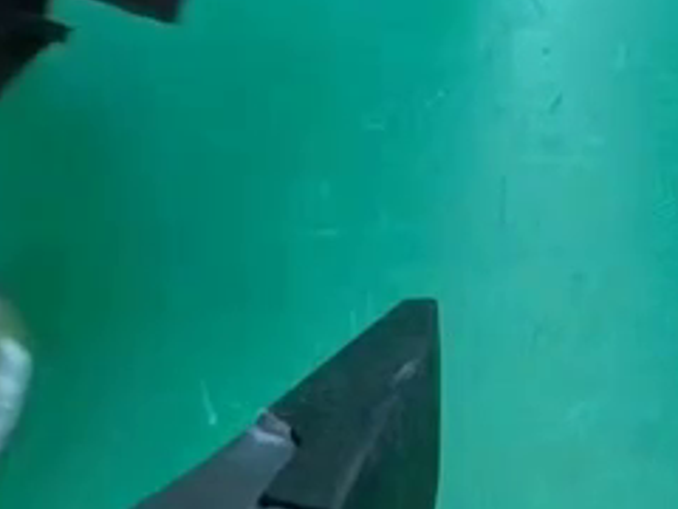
Measured from the camera, the farther of the spot at (625, 337) and the spot at (402, 360) is the spot at (625, 337).
Measured from the camera, the farther of the spot at (600, 470) and the spot at (577, 205) is the spot at (577, 205).
The segment joining the spot at (142, 154) and the spot at (600, 470) has a length of 18 centimeters.
